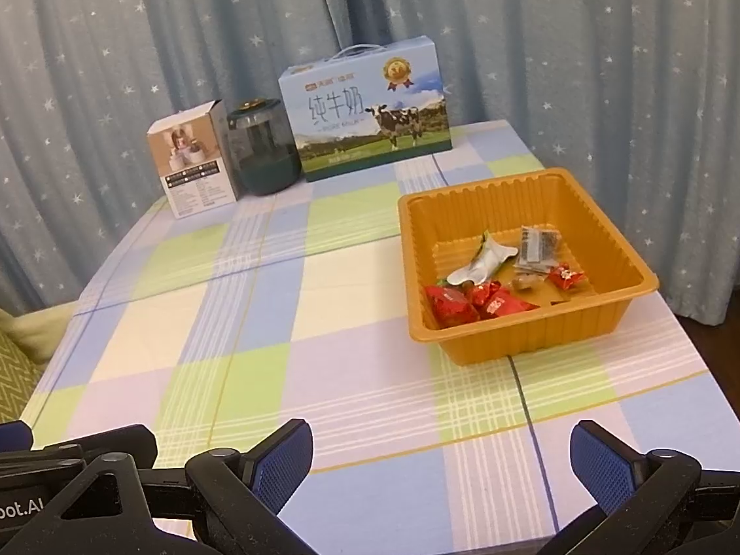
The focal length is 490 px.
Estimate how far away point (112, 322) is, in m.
0.612
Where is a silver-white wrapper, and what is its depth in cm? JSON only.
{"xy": [486, 264], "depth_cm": 53.3}
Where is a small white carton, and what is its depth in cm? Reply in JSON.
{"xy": [190, 175], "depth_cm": 80.9}
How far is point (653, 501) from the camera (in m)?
0.072
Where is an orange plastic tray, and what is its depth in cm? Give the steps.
Position in the image: (619, 244)
Opposite edges: (405, 286), (628, 242)
Size in pixels = √((628 − 405)² + (286 − 242)²) = 227 px
Physical size ≈ 21.9 cm
Distance from the camera = focal length × physical size / size in pixels = 490 × 21.9 / 227 = 47.3 cm
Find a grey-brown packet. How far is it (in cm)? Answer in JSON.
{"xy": [538, 244], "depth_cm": 54.5}
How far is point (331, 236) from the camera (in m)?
0.687
